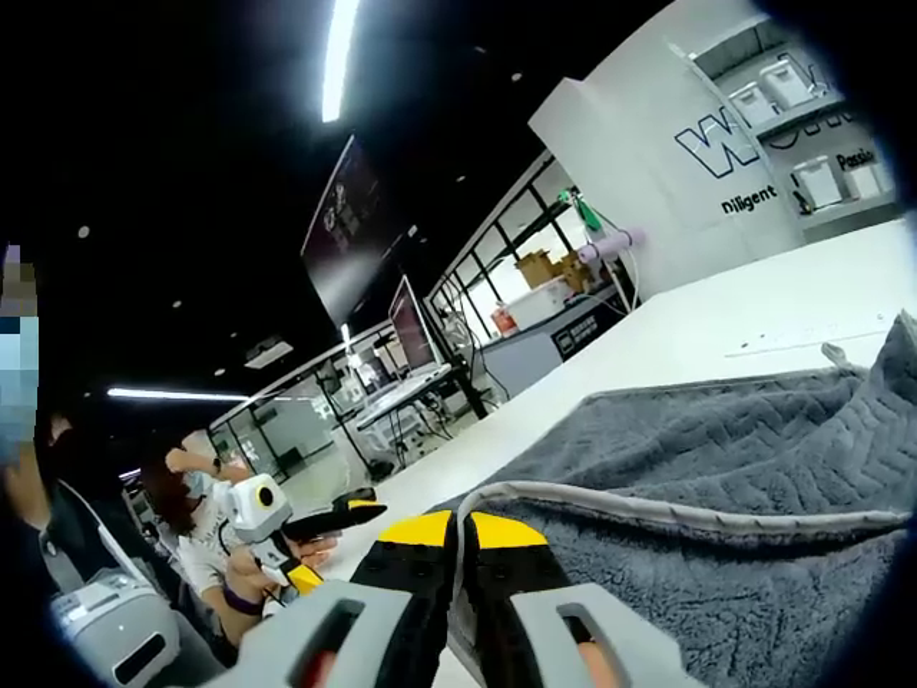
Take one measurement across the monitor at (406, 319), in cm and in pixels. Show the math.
Actual size ≈ 23.2 cm
Edges: (395, 292), (425, 364)
Size in pixels = √((425 − 395)² + (364 − 292)²) = 78 px
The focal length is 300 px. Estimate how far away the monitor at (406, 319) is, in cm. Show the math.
Distance = focal length × actual size ÷ size in pixels = 300 × 23.2 ÷ 78 = 89.2 cm
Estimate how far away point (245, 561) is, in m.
0.220
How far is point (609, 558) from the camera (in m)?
0.141
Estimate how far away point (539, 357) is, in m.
2.279
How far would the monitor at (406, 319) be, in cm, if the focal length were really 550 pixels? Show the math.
Distance = focal length × actual size ÷ size in pixels = 550 × 23.2 ÷ 78 = 163.6 cm
